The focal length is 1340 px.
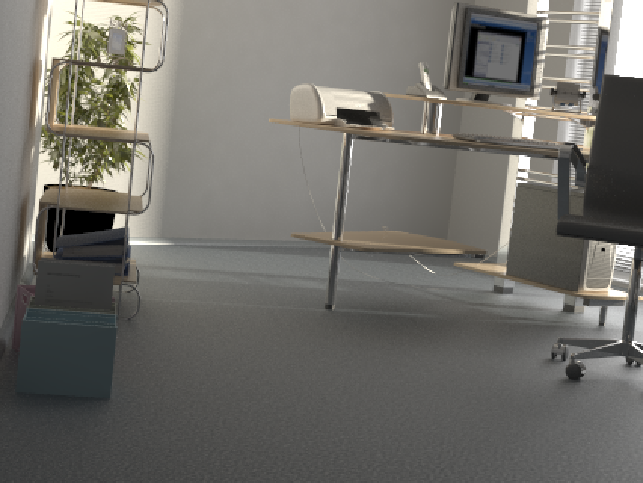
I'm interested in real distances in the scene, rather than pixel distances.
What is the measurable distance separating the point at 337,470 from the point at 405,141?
7.98ft

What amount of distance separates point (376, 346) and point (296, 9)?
9.58 feet

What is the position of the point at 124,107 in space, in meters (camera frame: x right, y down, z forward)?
(-0.88, -0.60, 6.02)

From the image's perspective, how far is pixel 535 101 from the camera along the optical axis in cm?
632

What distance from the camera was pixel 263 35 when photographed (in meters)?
7.04

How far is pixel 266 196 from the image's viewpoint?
721 centimetres

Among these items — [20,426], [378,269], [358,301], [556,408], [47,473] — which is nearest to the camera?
[47,473]

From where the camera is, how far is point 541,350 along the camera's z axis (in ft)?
16.3

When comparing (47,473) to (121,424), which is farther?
(121,424)

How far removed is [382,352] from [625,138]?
119 cm

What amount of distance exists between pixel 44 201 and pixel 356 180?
311 centimetres

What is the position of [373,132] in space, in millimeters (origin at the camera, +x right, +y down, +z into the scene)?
(204, -427, 5209)

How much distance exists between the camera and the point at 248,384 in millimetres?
3925

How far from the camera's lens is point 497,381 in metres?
4.35

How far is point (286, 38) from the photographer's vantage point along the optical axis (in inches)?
280

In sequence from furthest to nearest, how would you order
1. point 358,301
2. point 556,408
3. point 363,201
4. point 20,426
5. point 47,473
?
1. point 363,201
2. point 358,301
3. point 556,408
4. point 20,426
5. point 47,473

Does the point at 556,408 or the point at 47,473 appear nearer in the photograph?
the point at 47,473

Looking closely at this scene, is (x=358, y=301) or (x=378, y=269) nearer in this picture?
(x=358, y=301)

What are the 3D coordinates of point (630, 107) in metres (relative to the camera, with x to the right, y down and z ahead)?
(1.13, -0.49, 4.85)

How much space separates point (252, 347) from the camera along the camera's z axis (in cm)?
446

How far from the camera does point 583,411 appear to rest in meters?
4.04

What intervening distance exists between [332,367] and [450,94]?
385 centimetres

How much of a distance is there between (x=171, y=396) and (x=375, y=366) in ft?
2.99
